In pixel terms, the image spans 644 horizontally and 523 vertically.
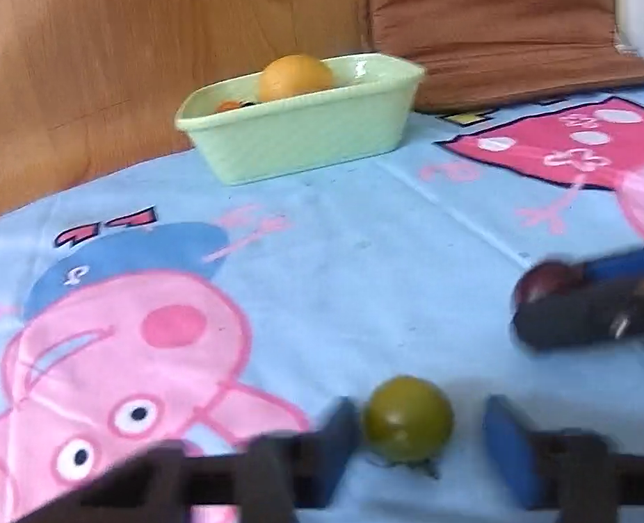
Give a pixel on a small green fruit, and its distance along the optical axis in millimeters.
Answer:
(407, 419), 137 millimeters

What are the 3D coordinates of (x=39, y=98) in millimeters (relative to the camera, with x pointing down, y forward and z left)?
(-153, 422, 274)

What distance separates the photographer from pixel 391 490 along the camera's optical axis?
139 mm

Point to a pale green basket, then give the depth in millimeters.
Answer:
(303, 118), 315 millimeters

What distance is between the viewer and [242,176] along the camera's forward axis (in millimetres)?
338

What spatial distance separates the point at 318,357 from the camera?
19.1cm

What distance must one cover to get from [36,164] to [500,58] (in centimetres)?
49.5

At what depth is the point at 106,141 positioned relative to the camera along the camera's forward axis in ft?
1.514

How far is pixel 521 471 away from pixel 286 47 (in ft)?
1.576

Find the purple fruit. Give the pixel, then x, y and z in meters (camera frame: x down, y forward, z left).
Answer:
(544,281), at (0.006, 0.154, -0.070)

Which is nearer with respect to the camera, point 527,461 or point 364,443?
point 527,461

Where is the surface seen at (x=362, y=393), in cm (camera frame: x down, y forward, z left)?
(4.5, 17.2, -1.3)

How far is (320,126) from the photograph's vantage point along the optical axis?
321 mm

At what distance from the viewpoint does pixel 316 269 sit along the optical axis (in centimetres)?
23.8

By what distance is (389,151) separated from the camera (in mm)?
350

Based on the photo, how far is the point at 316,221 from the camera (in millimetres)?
276

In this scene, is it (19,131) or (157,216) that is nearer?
(157,216)

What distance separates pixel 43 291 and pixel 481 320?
0.783 ft

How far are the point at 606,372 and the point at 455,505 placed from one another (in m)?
0.074

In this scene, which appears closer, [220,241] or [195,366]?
[195,366]
